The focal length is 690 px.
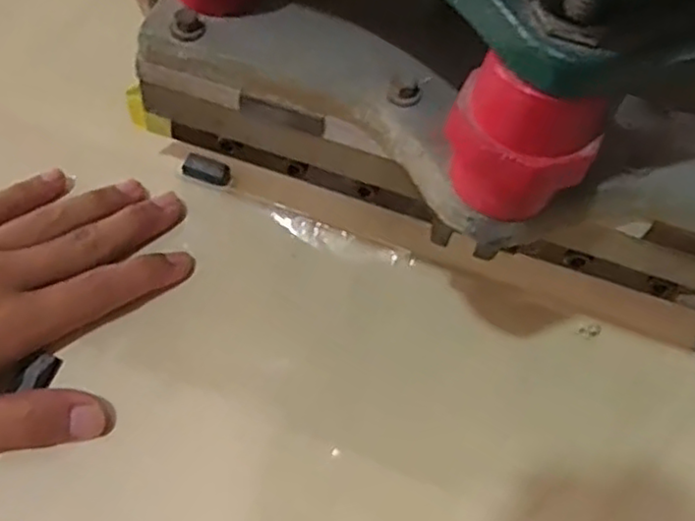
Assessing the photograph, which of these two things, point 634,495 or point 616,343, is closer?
point 634,495

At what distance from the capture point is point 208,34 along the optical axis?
0.240 meters

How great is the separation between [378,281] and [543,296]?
0.259ft

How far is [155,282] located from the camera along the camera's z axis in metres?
0.309

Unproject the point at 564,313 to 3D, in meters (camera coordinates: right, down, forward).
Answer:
(0.101, 0.025, 0.336)

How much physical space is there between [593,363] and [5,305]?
0.258m

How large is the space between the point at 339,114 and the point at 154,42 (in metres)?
0.070

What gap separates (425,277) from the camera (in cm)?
33.5

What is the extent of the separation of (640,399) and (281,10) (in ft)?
0.733

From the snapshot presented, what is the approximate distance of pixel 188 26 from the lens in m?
0.236

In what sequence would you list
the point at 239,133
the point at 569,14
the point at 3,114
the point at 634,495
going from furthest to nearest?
the point at 3,114 > the point at 634,495 > the point at 239,133 > the point at 569,14

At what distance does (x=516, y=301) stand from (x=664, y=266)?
9.5 cm

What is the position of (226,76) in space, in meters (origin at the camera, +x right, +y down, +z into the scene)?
(-0.042, -0.064, 0.239)

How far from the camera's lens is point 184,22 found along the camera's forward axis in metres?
0.235

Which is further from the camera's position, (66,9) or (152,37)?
(66,9)

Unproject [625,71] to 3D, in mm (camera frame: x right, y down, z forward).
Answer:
(64, -43, 168)

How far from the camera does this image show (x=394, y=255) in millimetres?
341

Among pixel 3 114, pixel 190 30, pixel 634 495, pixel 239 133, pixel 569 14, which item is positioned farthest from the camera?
pixel 3 114

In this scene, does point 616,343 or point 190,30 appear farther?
point 616,343

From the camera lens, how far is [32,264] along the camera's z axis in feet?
0.958

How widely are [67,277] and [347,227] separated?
138 millimetres

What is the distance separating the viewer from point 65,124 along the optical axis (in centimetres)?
47.9

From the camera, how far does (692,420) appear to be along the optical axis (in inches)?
12.33
